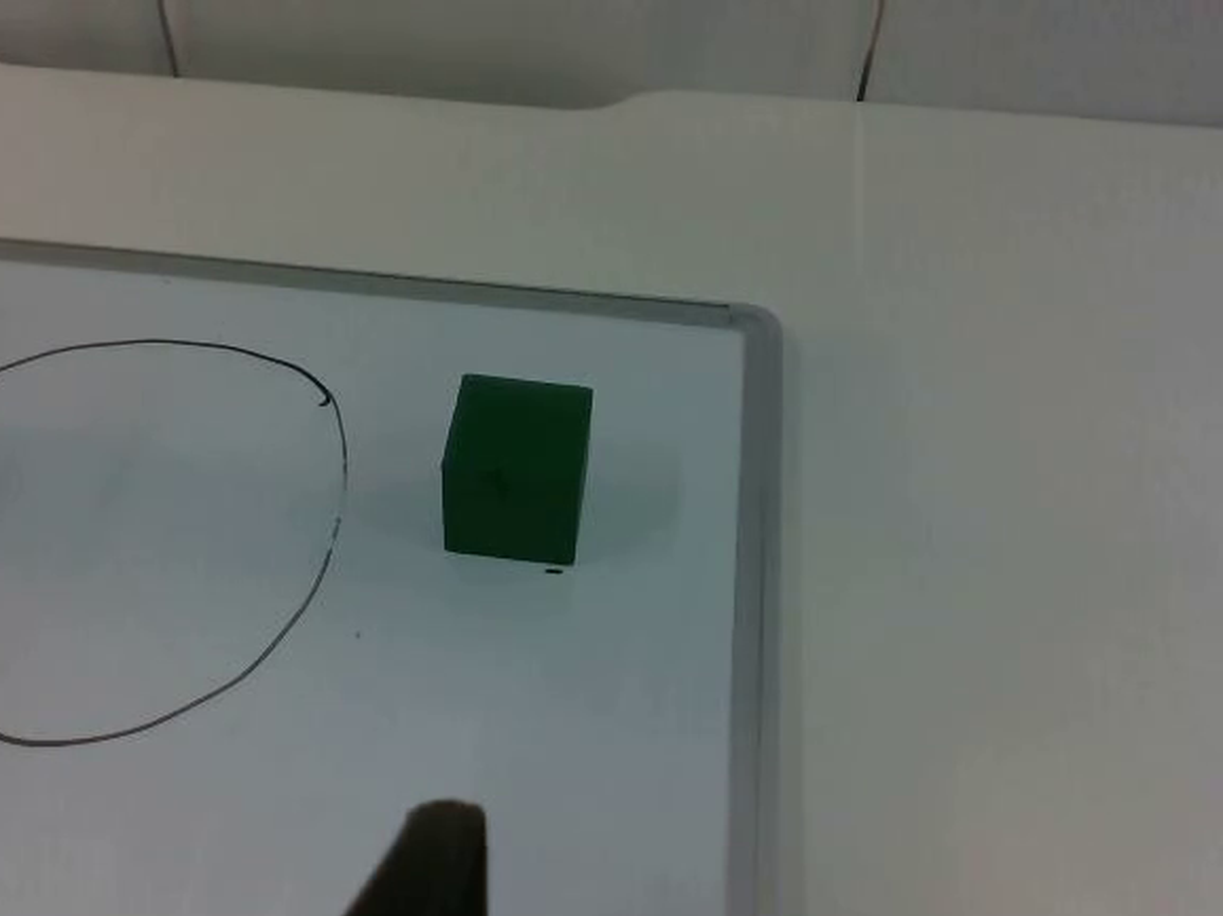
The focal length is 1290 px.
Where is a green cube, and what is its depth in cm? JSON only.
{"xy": [515, 466], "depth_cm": 44.6}
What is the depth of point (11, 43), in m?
0.766
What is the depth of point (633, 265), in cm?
60.8
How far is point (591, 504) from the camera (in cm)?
50.1
